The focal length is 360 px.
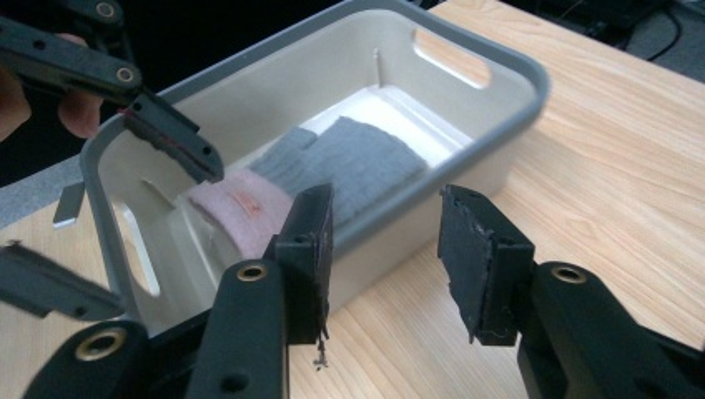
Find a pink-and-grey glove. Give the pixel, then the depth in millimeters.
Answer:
(333,167), 279 millimeters

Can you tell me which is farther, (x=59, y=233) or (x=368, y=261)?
(x=59, y=233)

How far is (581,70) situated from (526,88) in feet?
0.537

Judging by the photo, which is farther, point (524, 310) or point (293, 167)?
point (293, 167)

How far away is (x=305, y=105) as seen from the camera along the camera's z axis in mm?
342

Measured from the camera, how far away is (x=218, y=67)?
0.276 m

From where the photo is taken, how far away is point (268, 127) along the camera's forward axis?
1.093 feet

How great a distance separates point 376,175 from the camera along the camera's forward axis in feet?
0.878

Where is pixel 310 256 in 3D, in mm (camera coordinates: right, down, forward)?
(-8, 11, 71)

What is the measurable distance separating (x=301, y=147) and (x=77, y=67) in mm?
186

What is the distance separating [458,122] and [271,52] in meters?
0.164

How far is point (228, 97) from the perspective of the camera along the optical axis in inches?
11.57

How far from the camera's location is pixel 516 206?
0.265 metres

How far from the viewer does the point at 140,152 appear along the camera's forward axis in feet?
0.903

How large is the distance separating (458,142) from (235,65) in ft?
0.625

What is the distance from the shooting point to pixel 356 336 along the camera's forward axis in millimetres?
227

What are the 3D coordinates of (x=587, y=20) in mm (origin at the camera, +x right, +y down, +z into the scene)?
(824, -623, 1252)

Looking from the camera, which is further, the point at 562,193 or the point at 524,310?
the point at 562,193
